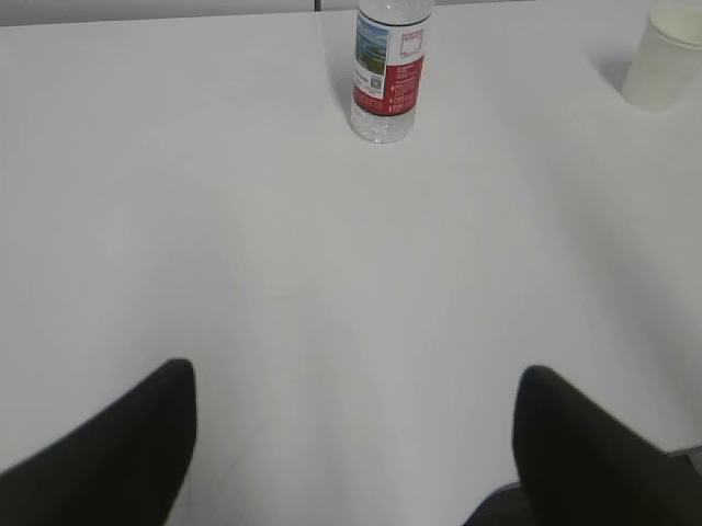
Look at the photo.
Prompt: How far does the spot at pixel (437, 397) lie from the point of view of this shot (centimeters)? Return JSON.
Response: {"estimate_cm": 35.1}

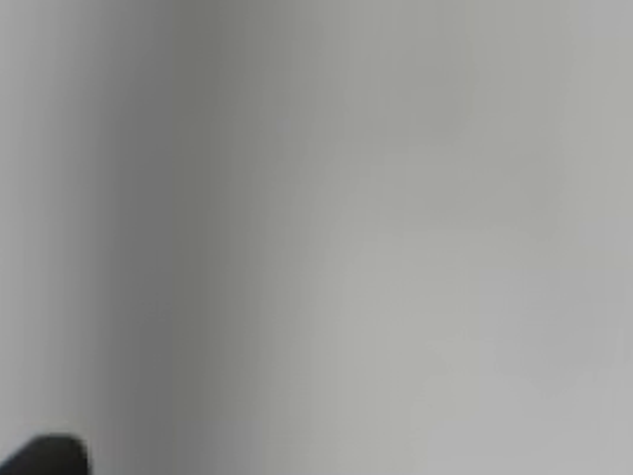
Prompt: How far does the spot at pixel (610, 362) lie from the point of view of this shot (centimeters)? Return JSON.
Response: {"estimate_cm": 36.7}

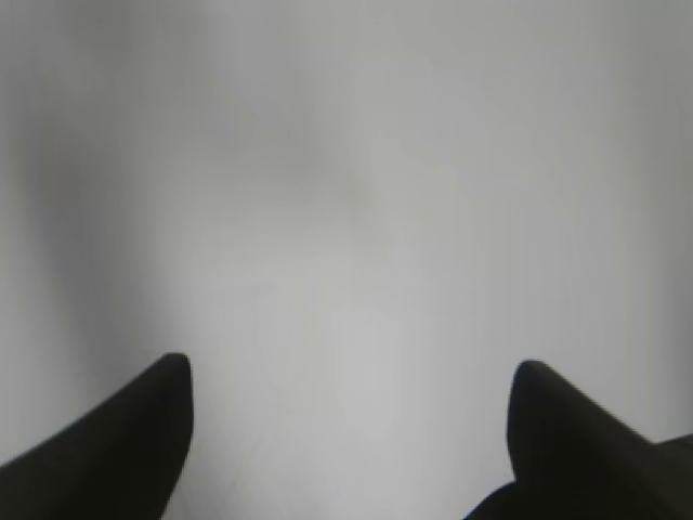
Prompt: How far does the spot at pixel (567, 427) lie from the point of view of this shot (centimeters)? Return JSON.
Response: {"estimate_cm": 9.4}

